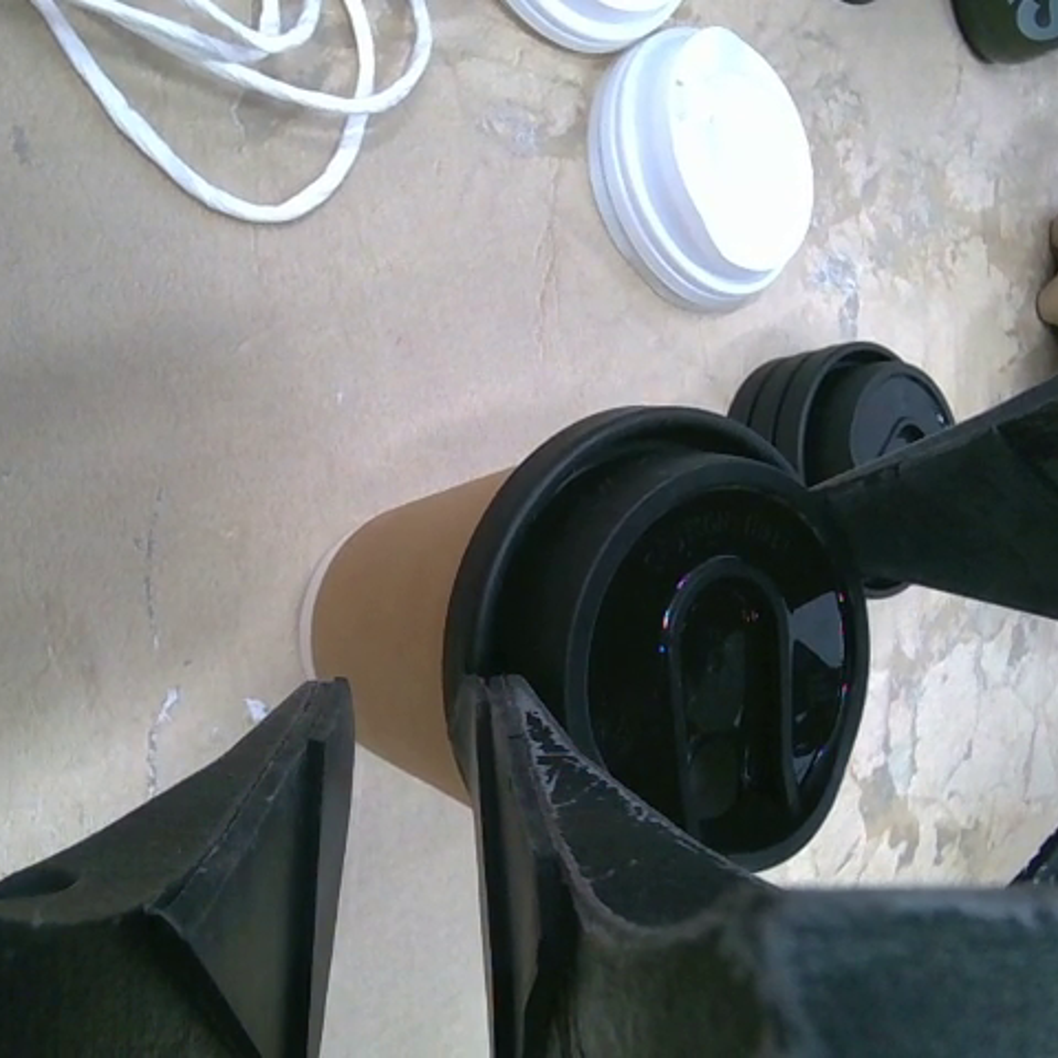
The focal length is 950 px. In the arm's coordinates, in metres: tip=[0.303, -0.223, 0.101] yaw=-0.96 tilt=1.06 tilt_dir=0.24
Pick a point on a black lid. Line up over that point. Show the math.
Black lid: at (660, 594)
Going straight down, the gripper lands at: (216, 678)
Gap right in the picture ≈ 0.032 m
Gap up in the picture ≈ 0.016 m
Picture right, in the arm's axes = (cos(yaw), sin(yaw)) = (cos(-0.96), sin(-0.96)) = (0.574, -0.819)
Picture up, in the arm's axes = (-sin(yaw), cos(yaw)) = (0.819, 0.574)
Move = gap right × picture right + gap up × picture up = 0.032 × (0.574, -0.819) + 0.016 × (0.819, 0.574) = (0.031, -0.017) m
Target = tip + move = (0.303, -0.223) + (0.031, -0.017) = (0.334, -0.240) m
Length of the move = √(0.031² + (-0.017)²) = 0.035 m
Lined up to begin with (within 0.02 m)? 0.035 ≥ 0.02, so no
